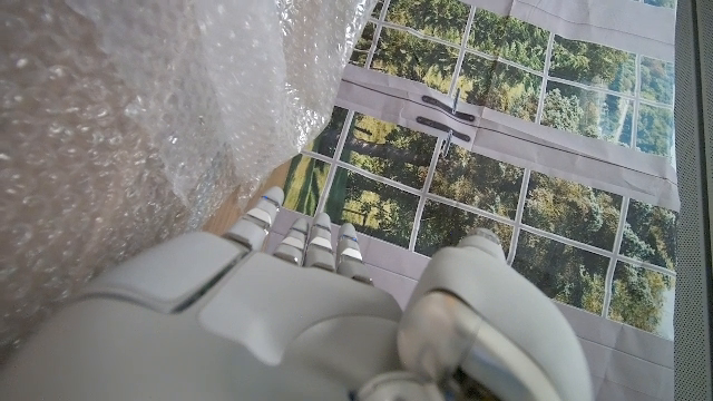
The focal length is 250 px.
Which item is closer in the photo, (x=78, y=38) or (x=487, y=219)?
(x=78, y=38)

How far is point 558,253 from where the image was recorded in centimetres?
50.1

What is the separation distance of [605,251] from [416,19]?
610mm

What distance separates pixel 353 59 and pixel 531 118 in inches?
16.13

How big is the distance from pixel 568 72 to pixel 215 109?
2.374ft

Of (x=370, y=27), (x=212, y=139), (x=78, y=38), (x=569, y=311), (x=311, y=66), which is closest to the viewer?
(x=78, y=38)

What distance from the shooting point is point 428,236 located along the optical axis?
1.677 feet

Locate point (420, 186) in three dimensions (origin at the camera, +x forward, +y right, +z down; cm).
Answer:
(52.0, 12.5, -4.3)

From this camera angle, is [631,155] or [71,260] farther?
[631,155]

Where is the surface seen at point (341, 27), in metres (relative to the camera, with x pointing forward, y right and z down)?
(0.245, -0.019, -0.166)

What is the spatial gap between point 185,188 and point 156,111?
0.179ft

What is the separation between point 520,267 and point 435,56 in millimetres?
459

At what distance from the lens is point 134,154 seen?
143 mm

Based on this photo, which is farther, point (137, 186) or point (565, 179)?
point (565, 179)

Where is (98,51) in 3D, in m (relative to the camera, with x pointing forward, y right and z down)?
(0.112, -0.119, -0.066)

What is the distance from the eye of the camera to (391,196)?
514 mm

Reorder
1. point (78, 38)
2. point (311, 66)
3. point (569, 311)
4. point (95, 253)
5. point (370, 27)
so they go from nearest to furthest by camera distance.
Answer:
1. point (78, 38)
2. point (95, 253)
3. point (311, 66)
4. point (569, 311)
5. point (370, 27)

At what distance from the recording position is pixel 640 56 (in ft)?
1.872

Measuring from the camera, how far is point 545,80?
558 millimetres

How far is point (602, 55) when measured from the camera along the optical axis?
57.2cm

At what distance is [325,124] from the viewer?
0.295 metres

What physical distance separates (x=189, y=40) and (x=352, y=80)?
1.404ft

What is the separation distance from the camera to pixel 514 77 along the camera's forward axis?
0.558 meters
